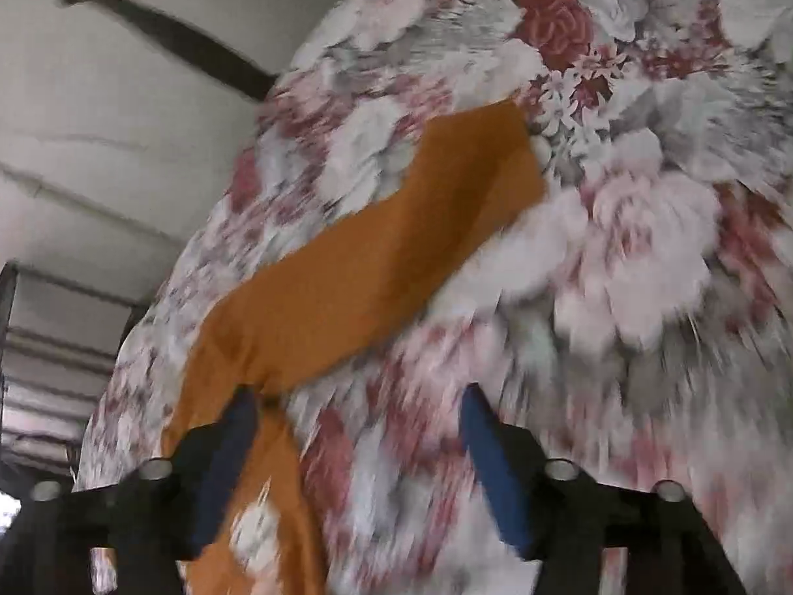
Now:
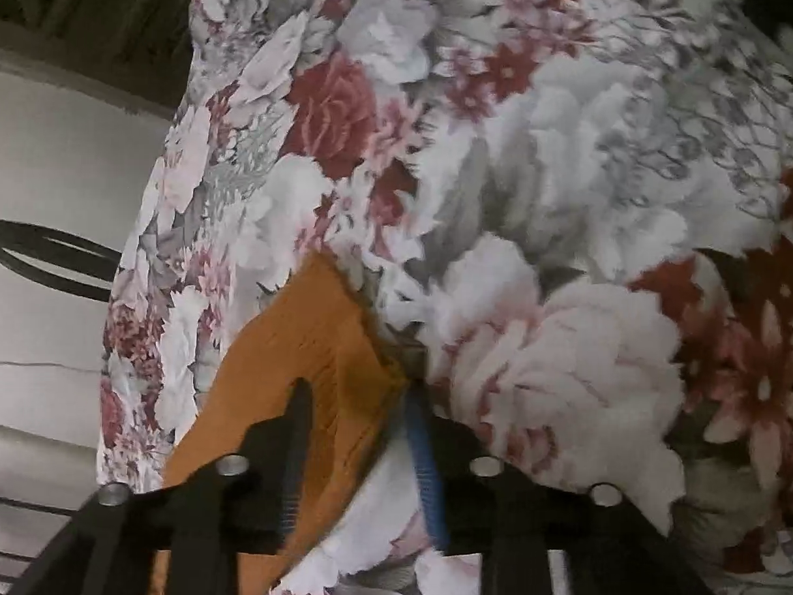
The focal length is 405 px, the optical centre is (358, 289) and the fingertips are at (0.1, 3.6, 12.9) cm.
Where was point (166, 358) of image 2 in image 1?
[337, 145]
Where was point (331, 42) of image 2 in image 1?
out of view
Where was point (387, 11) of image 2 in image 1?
out of view
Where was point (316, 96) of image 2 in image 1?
[542, 10]
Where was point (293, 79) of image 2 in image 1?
out of view
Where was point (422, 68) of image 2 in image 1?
[631, 36]
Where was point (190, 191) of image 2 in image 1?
[399, 28]
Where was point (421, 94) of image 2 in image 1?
[626, 50]
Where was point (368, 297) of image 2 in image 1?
[558, 138]
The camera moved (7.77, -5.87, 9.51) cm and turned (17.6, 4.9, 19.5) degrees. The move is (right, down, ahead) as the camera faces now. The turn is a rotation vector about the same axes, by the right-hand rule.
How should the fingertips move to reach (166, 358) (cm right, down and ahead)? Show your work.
Same point in image 1: (337, 145)
Lens distortion: too large to triangulate
Depth by eye ≈ 28.8 cm
Right of the camera ≈ -15.0 cm
Down from the camera ≈ 5.4 cm
Offset = (right, down, depth) − fingertips = (-15.0, 5.4, 28.8) − (0.1, 3.6, 12.9) = (-15.1, 1.8, 15.9) cm
If I closed now, would that point be between the fingertips? no
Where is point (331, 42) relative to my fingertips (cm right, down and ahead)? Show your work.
Same point in image 1: out of view, so can't triangulate
Depth by eye ≈ 19.8 cm
Right of the camera ≈ -1.5 cm
Down from the camera ≈ -14.0 cm
Offset = (right, down, depth) − fingertips = (-1.5, -14.0, 19.8) − (0.1, 3.6, 12.9) = (-1.6, -17.6, 6.9) cm
If I closed now, would that point be between the fingertips? no
